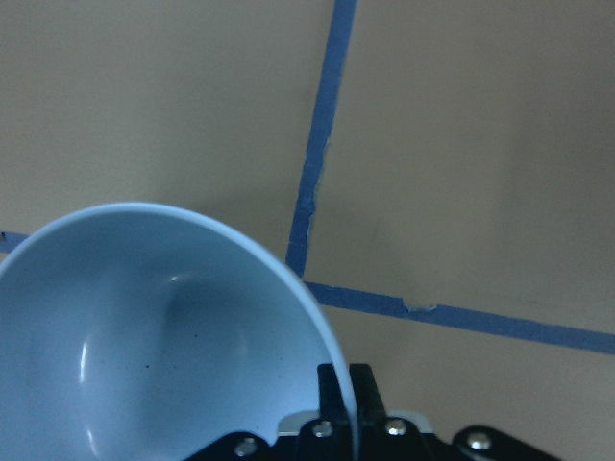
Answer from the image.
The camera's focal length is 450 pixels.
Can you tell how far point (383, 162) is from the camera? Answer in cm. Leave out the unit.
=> 22.5
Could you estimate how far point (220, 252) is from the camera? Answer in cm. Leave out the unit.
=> 18.8
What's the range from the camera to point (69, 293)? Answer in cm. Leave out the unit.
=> 18.1
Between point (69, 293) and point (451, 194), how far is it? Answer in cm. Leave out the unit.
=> 18.0
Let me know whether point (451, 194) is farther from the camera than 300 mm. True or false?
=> false
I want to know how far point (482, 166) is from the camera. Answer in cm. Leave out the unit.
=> 22.6
